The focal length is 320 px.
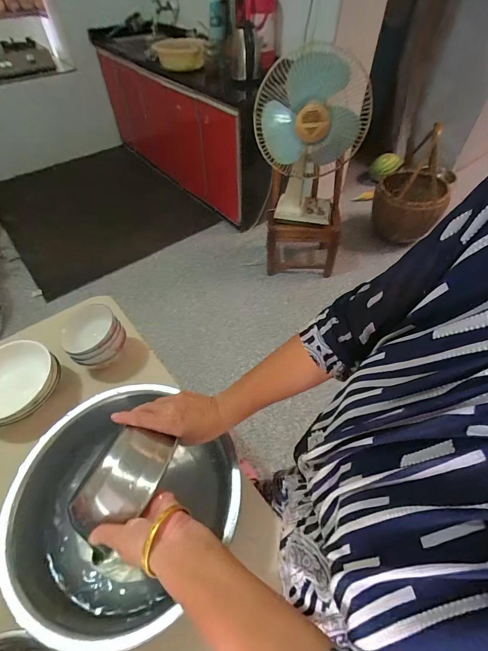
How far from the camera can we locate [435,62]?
6.631 feet

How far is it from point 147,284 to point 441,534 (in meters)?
1.648

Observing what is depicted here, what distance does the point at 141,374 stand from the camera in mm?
729

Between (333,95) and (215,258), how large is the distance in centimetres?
92.3

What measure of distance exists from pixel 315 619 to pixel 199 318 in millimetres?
1292

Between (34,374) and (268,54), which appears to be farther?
(268,54)

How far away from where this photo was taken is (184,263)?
175.9cm

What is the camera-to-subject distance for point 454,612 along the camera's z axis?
15.7 centimetres

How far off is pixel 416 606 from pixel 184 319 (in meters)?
1.415

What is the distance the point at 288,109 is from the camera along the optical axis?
3.754 feet

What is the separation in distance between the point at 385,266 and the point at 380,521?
1.805 metres

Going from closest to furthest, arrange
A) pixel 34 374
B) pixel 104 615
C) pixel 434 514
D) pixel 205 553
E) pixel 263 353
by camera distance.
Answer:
pixel 434 514 < pixel 205 553 < pixel 104 615 < pixel 34 374 < pixel 263 353

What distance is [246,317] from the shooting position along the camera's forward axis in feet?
5.075

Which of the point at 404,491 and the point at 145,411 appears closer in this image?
the point at 404,491

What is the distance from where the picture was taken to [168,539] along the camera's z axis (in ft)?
1.014

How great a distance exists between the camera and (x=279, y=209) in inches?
58.04

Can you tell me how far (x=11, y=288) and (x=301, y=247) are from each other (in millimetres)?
1519

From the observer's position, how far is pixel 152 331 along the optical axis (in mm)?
1454

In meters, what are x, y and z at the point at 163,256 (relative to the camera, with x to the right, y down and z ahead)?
(-0.447, -0.383, 1.764)

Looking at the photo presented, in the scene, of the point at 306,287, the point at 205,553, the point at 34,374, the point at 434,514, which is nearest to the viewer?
the point at 434,514

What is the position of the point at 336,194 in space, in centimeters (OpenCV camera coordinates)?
(43.9, -62.1, 150.3)

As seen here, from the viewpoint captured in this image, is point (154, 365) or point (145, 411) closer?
point (145, 411)

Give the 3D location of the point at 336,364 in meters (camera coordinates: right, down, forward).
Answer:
(0.113, 0.047, 0.388)
